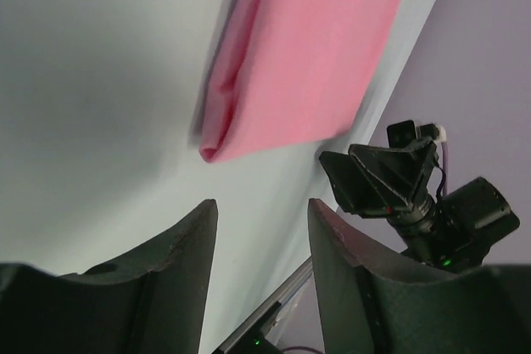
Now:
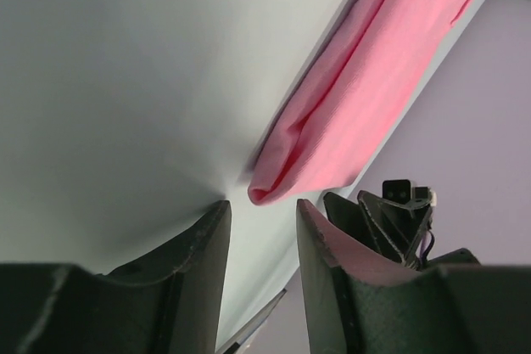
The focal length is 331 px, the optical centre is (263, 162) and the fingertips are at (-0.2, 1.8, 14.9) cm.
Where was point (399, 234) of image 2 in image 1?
[401, 179]
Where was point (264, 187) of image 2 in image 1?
[211, 145]
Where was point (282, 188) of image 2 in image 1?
[226, 144]
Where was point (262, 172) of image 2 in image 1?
[206, 132]
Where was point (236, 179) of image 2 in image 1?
[186, 142]
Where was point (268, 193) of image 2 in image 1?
[216, 150]
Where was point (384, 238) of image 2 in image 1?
[384, 187]
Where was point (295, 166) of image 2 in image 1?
[233, 124]
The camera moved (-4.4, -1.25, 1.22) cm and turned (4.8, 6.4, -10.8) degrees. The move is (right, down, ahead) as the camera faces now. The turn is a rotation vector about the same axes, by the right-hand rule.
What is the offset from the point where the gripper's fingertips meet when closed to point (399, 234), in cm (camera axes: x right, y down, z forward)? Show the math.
Same point in image 1: (401, 179)
Lens distortion: small
Without the rotation = (401, 179) rotated by (-4.8, -6.4, 10.8) degrees = (353, 227)
Shift in x = 353 − 399 = -46 px
Pixels from centre = 353 − 263 = 90 px
Depth = (focal length × move right − pixels from centre × move ahead) ÷ shift = (331 × (-4.4) − 90 × 1.22) ÷ (-46) = (-1456.4 − 109.8) ÷ (-46) = -1566.2 ÷ (-46) = 34.0 cm
Right of the camera ≈ 14.2 cm
Down from the camera ≈ 7.5 cm
Offset = (right, down, depth) − fingertips = (14.2, 7.5, 34.0) − (-0.2, 1.8, 14.9) = (14.4, 5.7, 19.1) cm
Is that point where the fingertips would close? no
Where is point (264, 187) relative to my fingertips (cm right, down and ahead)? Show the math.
Same point in image 1: (211, 145)
Lens distortion: small
Without the rotation = (211, 145) rotated by (-4.8, -6.4, 10.8) degrees = (174, 159)
Shift in x = 174 − 264 = -90 px
Pixels from centre = 174 − 263 = -89 px
Depth = (focal length × move right − pixels from centre × move ahead) ÷ shift = (331 × (-4.4) − (-89) × 1.22) ÷ (-90) = (-1456.4 − (-108.58)) ÷ (-90) = -1347.82 ÷ (-90) = 15.0 cm
Right of the camera = (x − centre x) × depth ÷ focal length = (264 − 263) × 15.0 ÷ 331 = 0.0 cm
Down from the camera = (y − centre y) × depth ÷ focal length = (187 − 162) × 15.0 ÷ 331 = 1.1 cm
Offset = (right, down, depth) − fingertips = (0.0, 1.1, 15.0) − (-0.2, 1.8, 14.9) = (0.2, -0.7, 0.1) cm
Is that point where the fingertips would close? maybe
